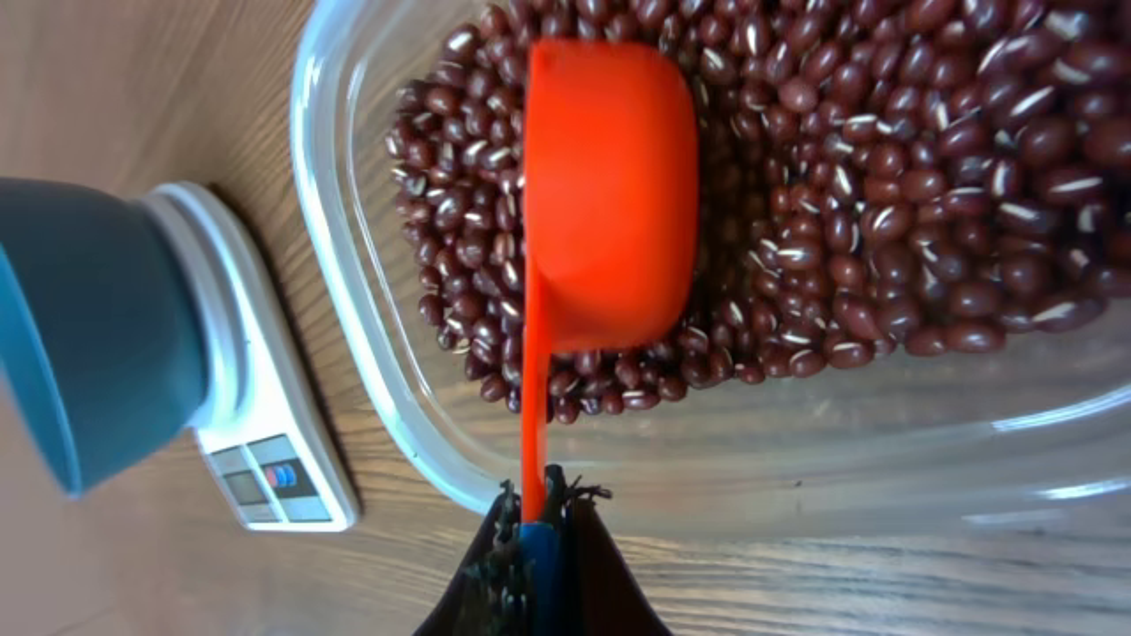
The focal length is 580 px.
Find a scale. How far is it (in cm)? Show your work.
Position in the image: (265, 442)
Edges: (165, 184), (299, 530)
Size in the image = √((299 − 165)² + (530 − 184)²) = 371 px
Real size ≈ 21.3 cm
Depth = focal length × real size ÷ size in the image = 580 × 21.3 ÷ 371 = 33.3 cm
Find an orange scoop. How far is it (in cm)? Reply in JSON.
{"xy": [610, 151], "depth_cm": 9.6}
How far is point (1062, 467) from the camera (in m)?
0.12
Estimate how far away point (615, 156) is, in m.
0.10
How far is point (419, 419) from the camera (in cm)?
13.5
